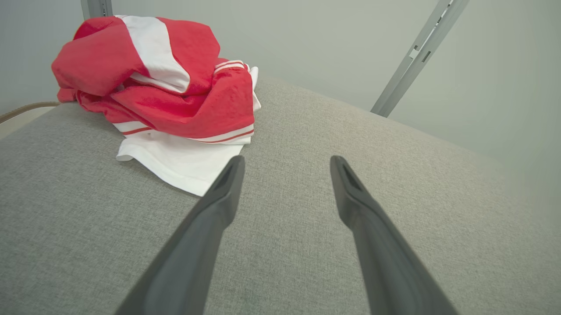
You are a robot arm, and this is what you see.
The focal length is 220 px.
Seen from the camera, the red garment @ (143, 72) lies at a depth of 19.8 cm.
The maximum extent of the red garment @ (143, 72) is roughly 19.4 cm.
